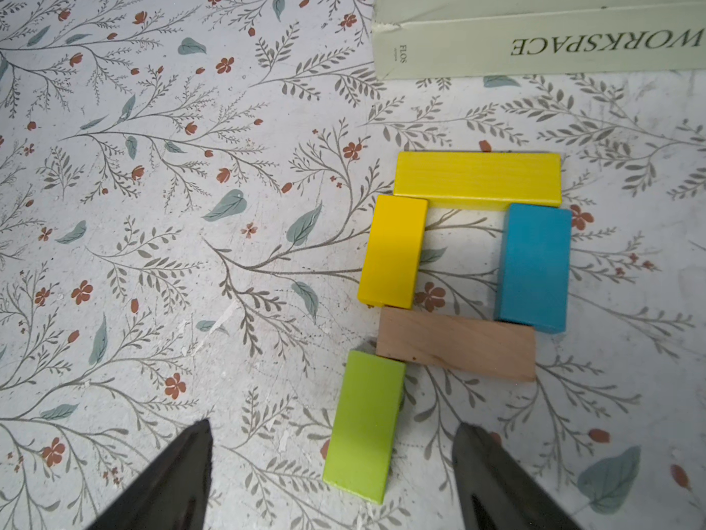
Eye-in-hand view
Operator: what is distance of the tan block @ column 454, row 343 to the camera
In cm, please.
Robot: 17.8
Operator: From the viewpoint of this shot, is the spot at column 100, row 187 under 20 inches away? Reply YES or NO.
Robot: YES
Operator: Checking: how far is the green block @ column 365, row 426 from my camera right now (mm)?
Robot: 173
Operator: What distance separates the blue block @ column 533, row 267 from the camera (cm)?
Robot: 18.1
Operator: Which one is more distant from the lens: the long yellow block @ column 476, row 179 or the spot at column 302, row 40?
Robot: spot at column 302, row 40
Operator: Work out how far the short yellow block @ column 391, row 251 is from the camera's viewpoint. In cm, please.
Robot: 19.5
